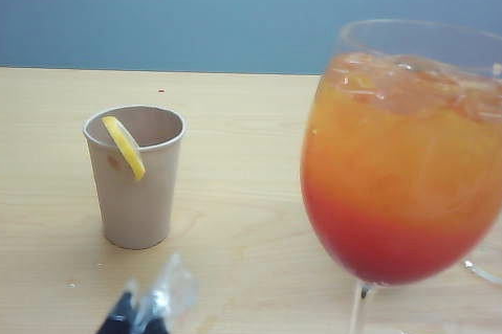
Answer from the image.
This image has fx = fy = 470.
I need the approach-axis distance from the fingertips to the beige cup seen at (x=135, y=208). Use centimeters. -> about 20.4 cm
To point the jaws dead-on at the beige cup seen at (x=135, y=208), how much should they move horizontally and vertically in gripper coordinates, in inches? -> left 1.1 in / down 5.6 in
